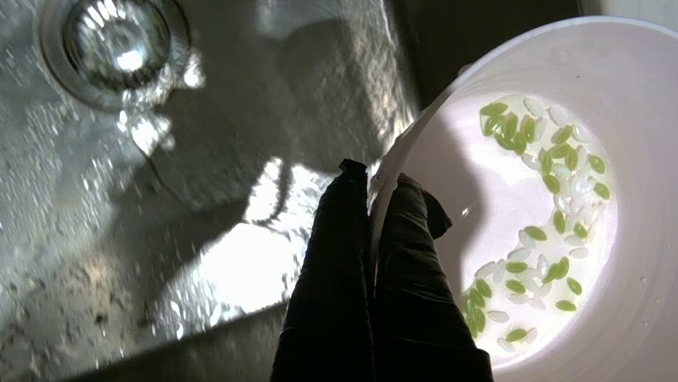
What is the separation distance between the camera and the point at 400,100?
427mm

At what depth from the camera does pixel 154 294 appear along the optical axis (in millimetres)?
406

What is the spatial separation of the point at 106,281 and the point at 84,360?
78mm

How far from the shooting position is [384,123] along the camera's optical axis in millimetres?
431

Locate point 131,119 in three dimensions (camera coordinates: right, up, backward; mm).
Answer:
(-173, 59, -383)

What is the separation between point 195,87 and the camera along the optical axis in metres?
0.392

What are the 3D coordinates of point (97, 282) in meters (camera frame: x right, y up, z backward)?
(-0.212, -0.080, -0.393)

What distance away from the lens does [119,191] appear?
1.274ft

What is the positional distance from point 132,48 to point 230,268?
204mm

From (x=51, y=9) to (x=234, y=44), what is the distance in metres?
0.141

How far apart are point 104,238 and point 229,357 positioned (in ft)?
0.521

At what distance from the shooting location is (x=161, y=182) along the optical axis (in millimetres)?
395

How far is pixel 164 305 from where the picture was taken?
0.410 m

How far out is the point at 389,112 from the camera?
1.409ft

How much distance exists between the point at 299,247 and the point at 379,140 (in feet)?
0.408

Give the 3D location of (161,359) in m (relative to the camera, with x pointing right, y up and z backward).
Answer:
(-0.165, -0.157, -0.414)

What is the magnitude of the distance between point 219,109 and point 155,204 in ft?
0.327

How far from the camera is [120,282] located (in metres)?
0.398
